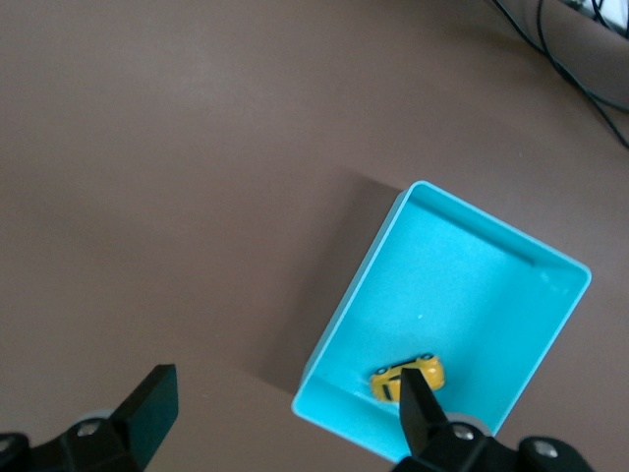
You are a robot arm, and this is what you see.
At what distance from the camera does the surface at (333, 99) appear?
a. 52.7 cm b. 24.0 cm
a. 52.7 cm
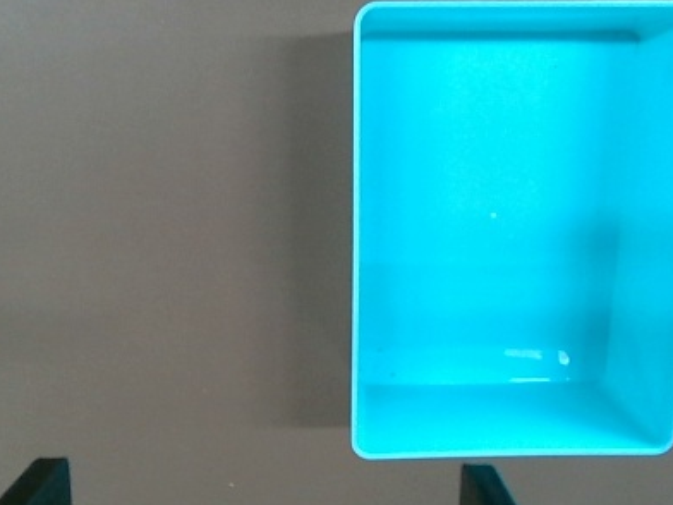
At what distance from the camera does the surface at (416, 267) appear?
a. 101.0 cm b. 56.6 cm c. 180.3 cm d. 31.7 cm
b. 56.6 cm
